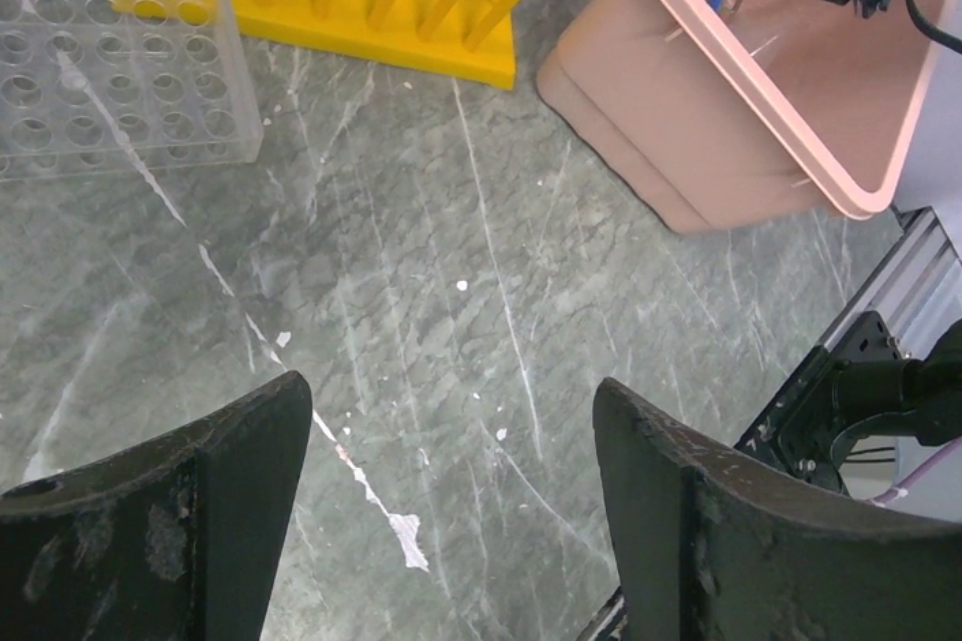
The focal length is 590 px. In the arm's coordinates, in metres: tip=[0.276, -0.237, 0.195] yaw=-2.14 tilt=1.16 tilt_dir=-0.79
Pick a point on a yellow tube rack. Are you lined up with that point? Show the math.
Yellow tube rack: at (426, 27)
Going straight down, the gripper lands at: (305, 416)
Error right in the picture ≈ 0.050 m
Error up in the picture ≈ 0.236 m
Picture right, in the arm's axes = (cos(yaw), sin(yaw)) = (cos(-2.14), sin(-2.14)) = (-0.539, -0.842)
Picture up, in the arm's axes = (-sin(yaw), cos(yaw)) = (0.842, -0.539)
Move = error right * picture right + error up * picture up = 0.050 * (-0.539, -0.842) + 0.236 * (0.842, -0.539) = (0.172, -0.169) m
Goal = tip + move = (0.276, -0.237) + (0.172, -0.169) = (0.448, -0.406) m
Length of the move = sqrt(0.172^2 + (-0.169)^2) = 0.241 m
Lined up (within 0.02 m)? 0.241 >= 0.02, so no
